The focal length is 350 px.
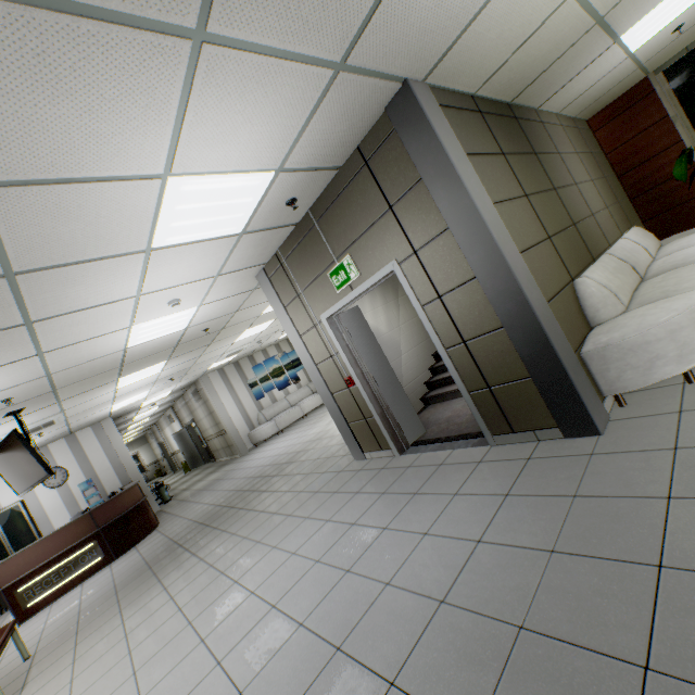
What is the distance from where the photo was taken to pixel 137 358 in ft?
21.0

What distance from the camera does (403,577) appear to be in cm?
244

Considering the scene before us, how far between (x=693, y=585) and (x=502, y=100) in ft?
15.5

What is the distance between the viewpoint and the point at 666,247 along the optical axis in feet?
17.3

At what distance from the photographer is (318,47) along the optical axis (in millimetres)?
2117

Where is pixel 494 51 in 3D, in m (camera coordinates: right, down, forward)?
(1.31, -2.63, 3.09)

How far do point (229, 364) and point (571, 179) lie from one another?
1205 cm

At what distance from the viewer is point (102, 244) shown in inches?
111

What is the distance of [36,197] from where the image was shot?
2.09 m

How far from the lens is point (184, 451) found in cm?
1738

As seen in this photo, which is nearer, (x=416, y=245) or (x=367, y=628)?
(x=367, y=628)

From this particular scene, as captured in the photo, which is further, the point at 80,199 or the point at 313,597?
the point at 313,597

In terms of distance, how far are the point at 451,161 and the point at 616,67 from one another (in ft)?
14.5

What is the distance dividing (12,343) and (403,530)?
14.1 feet

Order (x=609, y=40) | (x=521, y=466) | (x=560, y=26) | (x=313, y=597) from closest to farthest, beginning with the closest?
(x=313, y=597)
(x=521, y=466)
(x=560, y=26)
(x=609, y=40)

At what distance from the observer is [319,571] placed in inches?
120

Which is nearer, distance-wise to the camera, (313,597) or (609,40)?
(313,597)

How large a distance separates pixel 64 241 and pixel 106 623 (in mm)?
4737

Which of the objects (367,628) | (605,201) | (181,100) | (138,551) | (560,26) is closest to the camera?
(181,100)

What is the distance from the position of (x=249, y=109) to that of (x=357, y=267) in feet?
6.43

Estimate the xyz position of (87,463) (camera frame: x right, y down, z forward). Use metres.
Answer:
(-7.68, 3.42, 10.27)

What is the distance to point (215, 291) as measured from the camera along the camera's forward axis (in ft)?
17.0

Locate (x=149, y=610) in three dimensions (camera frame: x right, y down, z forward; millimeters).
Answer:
(-2339, 3108, 4102)
